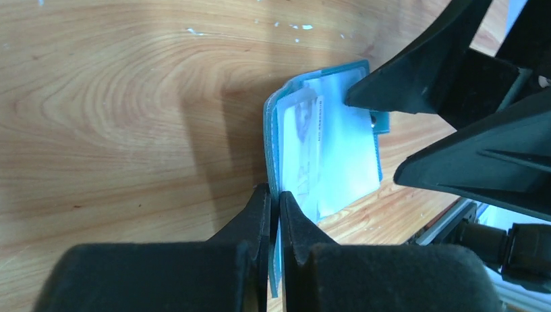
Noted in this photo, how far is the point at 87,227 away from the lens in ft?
0.373

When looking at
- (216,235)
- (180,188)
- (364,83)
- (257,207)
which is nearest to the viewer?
(216,235)

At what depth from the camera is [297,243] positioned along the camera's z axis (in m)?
0.080

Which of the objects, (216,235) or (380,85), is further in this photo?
(380,85)

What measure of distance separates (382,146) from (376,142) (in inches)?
1.06

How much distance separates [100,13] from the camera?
109mm

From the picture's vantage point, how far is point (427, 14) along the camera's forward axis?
0.305 metres

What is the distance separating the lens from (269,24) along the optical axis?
163mm

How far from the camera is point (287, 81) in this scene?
0.581 ft

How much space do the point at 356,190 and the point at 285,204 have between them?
0.394 ft

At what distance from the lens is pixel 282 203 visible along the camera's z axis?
120 millimetres

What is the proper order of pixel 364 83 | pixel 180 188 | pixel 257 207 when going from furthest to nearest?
pixel 364 83
pixel 180 188
pixel 257 207

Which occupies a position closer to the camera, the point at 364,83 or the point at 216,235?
the point at 216,235

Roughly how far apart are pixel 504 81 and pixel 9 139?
241mm

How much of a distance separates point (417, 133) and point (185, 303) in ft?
1.123

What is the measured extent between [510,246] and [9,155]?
1.795 ft

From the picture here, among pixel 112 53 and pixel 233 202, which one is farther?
pixel 233 202

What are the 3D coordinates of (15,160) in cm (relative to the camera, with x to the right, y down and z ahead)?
(-8.7, 0.1, 9.7)

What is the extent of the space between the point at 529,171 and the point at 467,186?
0.094 feet

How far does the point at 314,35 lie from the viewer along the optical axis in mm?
189

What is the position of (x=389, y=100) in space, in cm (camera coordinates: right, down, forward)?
(8.1, -4.0, 20.6)

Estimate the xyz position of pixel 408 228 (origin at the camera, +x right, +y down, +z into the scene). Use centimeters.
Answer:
(15.8, 8.6, 34.1)

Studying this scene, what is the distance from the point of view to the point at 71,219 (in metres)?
0.110
